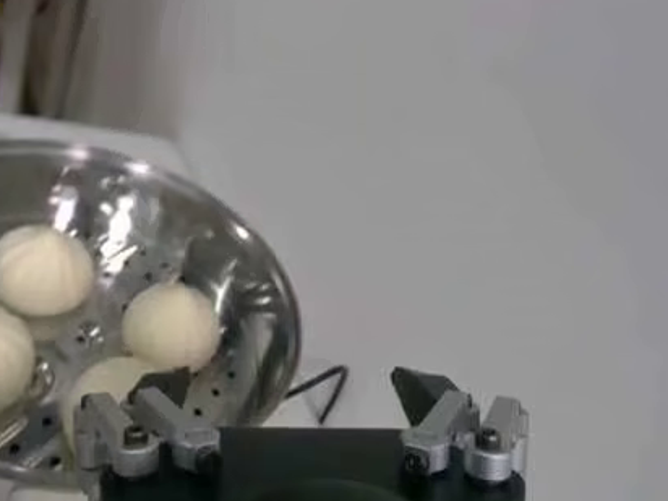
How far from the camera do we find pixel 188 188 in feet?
1.489

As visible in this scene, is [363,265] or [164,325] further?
[363,265]

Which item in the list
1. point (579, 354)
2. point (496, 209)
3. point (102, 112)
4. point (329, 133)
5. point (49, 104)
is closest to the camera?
point (579, 354)

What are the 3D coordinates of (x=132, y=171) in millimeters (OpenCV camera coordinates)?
(-177, -69, 452)

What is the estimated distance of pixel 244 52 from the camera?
80.0cm

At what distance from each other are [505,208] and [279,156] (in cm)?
35.1

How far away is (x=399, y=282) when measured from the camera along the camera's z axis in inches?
20.92

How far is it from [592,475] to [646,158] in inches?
8.35

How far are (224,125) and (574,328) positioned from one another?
0.615 m

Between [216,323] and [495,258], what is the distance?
0.229 meters

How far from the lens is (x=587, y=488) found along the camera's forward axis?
38.5 cm

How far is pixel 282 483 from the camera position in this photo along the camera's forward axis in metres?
0.140

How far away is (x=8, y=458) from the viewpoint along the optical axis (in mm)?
290

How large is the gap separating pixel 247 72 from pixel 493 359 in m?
0.553

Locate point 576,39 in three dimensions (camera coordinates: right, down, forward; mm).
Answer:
(169, -149, 403)

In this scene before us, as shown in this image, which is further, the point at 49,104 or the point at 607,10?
the point at 49,104

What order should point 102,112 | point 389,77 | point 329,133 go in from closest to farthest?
1. point 389,77
2. point 329,133
3. point 102,112

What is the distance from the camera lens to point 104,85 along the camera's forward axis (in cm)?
140.4

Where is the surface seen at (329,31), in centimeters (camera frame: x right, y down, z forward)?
(-0.7, -25.7, 63.6)

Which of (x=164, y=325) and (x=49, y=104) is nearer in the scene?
(x=164, y=325)

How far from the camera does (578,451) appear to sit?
15.39 inches

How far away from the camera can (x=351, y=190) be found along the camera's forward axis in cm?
59.7

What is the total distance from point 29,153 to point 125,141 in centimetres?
48.3
